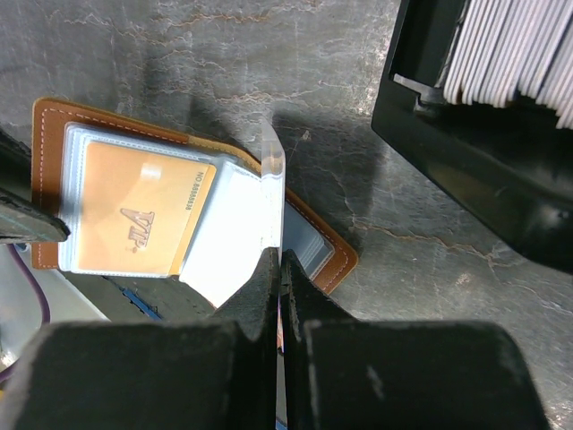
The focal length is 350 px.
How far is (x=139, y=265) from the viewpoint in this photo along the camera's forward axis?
0.629ft

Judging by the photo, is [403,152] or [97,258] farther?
[97,258]

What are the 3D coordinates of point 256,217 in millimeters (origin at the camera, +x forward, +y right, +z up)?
(169, -14, 0)

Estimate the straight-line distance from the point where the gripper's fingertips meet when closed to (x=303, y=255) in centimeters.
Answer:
1.2

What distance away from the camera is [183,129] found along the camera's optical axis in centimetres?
18.6

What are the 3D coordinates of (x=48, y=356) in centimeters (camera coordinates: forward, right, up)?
(3.2, -2.2, -1.3)

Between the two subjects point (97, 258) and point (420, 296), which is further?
point (97, 258)

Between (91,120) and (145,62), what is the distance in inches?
2.46

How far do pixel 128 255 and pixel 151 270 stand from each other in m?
0.016

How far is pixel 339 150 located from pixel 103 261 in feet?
0.444

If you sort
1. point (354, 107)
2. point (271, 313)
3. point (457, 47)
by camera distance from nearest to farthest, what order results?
point (457, 47), point (271, 313), point (354, 107)

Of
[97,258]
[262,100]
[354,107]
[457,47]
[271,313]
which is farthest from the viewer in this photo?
[97,258]

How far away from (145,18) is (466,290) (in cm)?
19.2

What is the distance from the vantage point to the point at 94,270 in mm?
188

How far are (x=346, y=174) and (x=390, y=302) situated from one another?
0.197 feet

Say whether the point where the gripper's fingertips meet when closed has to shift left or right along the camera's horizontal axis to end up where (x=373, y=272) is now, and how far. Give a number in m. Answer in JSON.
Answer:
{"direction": "right", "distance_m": 0.041}

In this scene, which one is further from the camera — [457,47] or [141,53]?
[141,53]

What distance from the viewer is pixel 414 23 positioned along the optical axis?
83mm

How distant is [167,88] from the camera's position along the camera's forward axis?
18.1 cm

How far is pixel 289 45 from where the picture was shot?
0.451 ft

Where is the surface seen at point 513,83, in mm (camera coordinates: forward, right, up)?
(59, 39, 23)

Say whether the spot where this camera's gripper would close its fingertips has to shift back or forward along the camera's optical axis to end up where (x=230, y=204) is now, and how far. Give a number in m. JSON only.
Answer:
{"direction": "forward", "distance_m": 0.023}

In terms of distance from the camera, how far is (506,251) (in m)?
0.121

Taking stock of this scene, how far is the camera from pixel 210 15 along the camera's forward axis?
0.152 metres

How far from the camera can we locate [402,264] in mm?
145

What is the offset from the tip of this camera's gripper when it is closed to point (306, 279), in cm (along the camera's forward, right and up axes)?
(-4.1, 0.9, -0.2)

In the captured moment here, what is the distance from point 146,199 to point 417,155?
12.9cm
